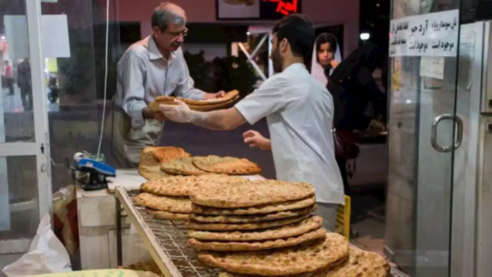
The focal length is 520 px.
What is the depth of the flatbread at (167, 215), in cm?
134.1
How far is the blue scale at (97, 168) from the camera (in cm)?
189.6
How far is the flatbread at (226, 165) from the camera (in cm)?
194.9
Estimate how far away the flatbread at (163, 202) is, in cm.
140.2
